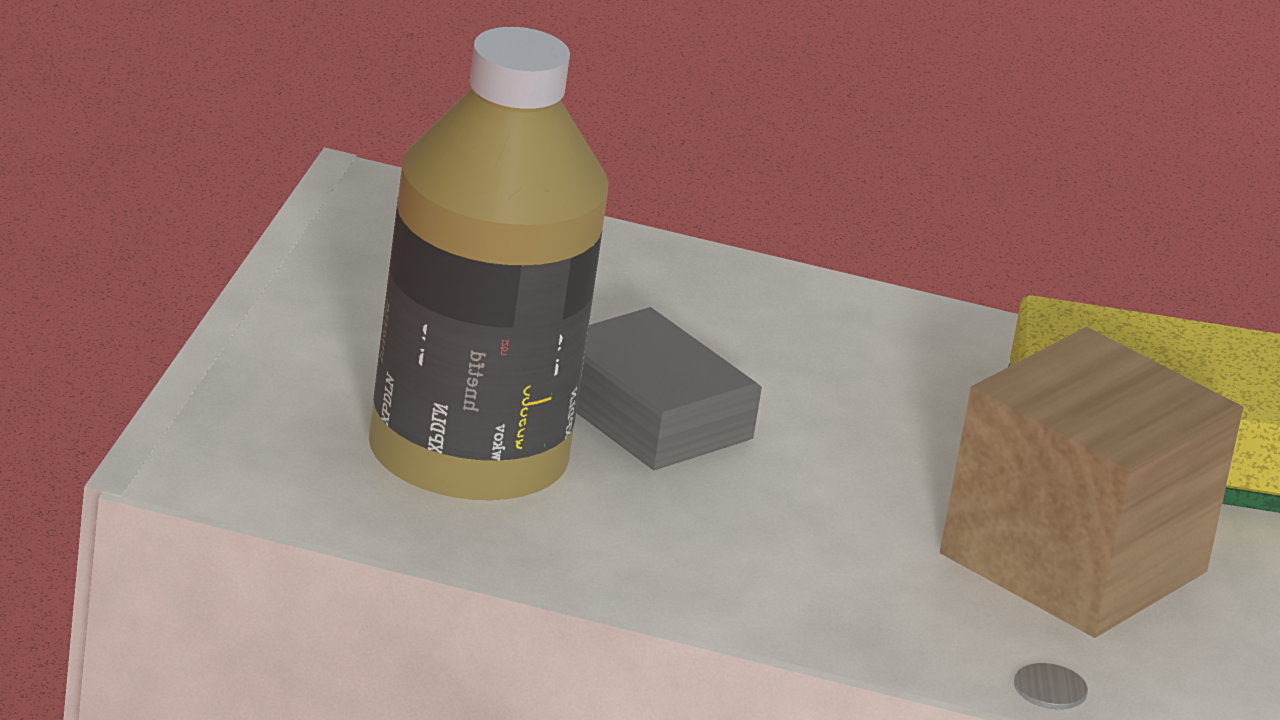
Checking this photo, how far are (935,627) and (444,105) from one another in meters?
1.334

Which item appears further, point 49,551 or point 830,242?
point 830,242

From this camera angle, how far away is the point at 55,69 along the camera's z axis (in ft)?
9.408

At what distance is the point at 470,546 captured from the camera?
1599 millimetres

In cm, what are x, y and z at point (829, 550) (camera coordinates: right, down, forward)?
(6.1, 6.1, 162.5)

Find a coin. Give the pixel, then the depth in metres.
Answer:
(1050, 686), 1.569 metres

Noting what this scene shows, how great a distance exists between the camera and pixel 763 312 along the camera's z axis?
1.754m

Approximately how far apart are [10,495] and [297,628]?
0.898 m

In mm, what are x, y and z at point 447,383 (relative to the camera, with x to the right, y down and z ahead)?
(-61, 7, 1604)

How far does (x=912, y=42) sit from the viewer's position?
9.981 ft

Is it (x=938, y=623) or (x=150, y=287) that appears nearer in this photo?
(x=938, y=623)

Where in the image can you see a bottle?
(491, 282)

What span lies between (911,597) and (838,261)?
3.913 ft

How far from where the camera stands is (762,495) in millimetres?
1649

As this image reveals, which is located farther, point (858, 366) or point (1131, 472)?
point (858, 366)

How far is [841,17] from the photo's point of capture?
305.9 centimetres

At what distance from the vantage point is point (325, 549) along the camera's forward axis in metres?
1.586

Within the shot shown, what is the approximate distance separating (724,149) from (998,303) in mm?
207

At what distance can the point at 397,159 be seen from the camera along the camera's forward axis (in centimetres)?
282.8
